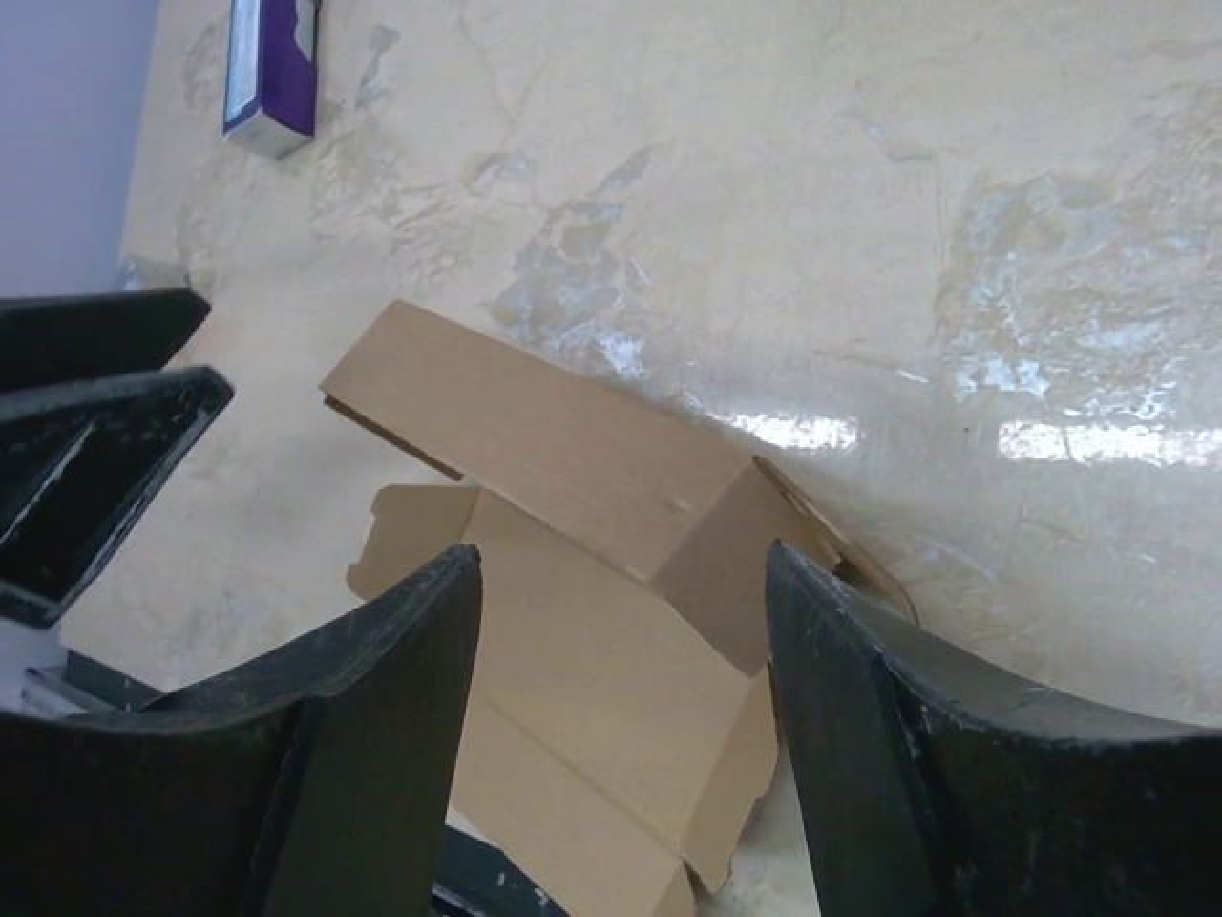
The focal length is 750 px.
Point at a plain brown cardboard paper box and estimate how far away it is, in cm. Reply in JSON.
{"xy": [617, 755], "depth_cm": 32.3}
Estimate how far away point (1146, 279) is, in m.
0.237
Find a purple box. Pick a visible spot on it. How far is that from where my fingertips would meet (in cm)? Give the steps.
Where the fingertips would meet: pixel (619, 560), depth: about 14.9 cm
Purple box: pixel (273, 62), depth: about 49.5 cm
Ahead = object depth - fingertip depth = 49.5 - 14.9 = 34.6 cm
Right of the fingertips: about -23.3 cm
Down from the fingertips: about -29.0 cm
Straight-line distance = sqrt(ahead^2 + right^2 + down^2) = sqrt(34.6^2 + (-23.3)^2 + (-29.0)^2) = 50.8 cm
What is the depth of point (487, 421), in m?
0.249
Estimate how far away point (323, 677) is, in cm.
8.2
